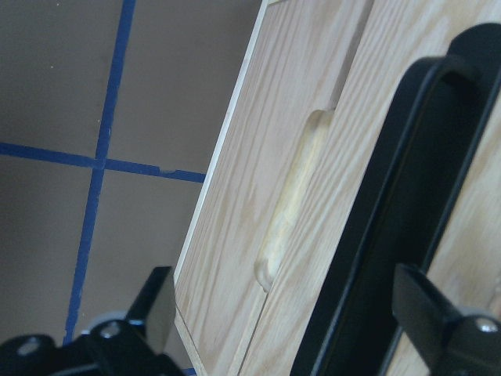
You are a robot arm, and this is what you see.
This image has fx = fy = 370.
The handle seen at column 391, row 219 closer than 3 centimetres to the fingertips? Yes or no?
No
